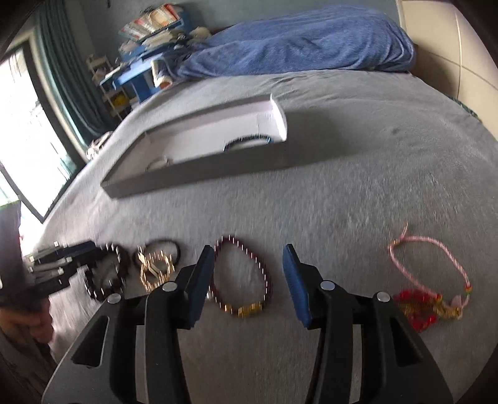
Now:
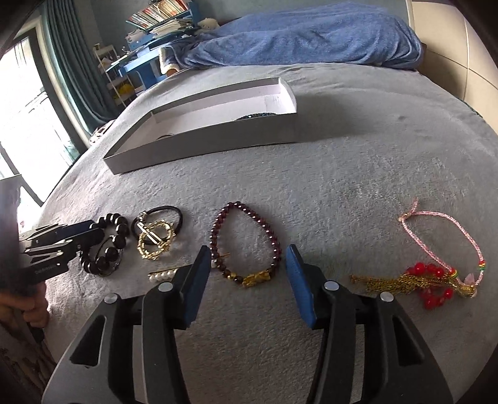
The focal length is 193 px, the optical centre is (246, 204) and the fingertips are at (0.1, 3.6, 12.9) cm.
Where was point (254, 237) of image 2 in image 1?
[247, 271]
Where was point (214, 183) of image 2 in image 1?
[208, 214]
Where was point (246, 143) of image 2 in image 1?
[239, 169]
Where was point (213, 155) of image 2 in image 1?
[207, 183]
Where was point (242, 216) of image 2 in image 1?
[236, 250]
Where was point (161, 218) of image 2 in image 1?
[159, 250]
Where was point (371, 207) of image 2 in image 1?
[360, 236]
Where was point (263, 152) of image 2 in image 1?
[255, 179]
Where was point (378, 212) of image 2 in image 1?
[367, 241]
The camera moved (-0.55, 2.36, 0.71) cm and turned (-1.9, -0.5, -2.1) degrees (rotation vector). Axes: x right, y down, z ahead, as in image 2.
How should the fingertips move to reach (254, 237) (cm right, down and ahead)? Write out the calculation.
In image 1: (247, 271)
Lens distortion: too large to triangulate
Depth by eye: about 14.0 cm
Right of the camera = (x - centre x) * depth / focal length = (254 - 246) * 14.0 / 193 = 0.6 cm
Down from the camera = (y - centre y) * depth / focal length = (237 - 204) * 14.0 / 193 = 2.4 cm
Offset = (right, down, depth) - fingertips = (0.6, 2.4, 14.0) - (0.1, 3.6, 12.9) = (0.5, -1.2, 1.1) cm
Between the fingers? maybe
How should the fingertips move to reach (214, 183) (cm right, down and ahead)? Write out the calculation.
In image 1: (208, 214)
Lens distortion: small
Corrected for the turn = (208, 214) rotated by (1.9, 0.5, 2.1) degrees = (210, 206)
Disparity in y = 206 - 183 = 23 px
Pixels from centre = 206 - 204 = 2 px
Depth = (focal length * move down - pixels from centre * move ahead) / disparity = (193 * 2.36 - 2 * 0.71) / 23 = (455.48 - 1.42) / 23 = 454.06 / 23 = 19.7 cm
Right of the camera = (x - centre x) * depth / focal length = (214 - 246) * 19.7 / 193 = -3.3 cm
Down from the camera = (y - centre y) * depth / focal length = (183 - 204) * 19.7 / 193 = -2.1 cm
Offset = (right, down, depth) - fingertips = (-3.3, -2.1, 19.7) - (0.1, 3.6, 12.9) = (-3.4, -5.7, 6.8) cm
Between the fingers? no
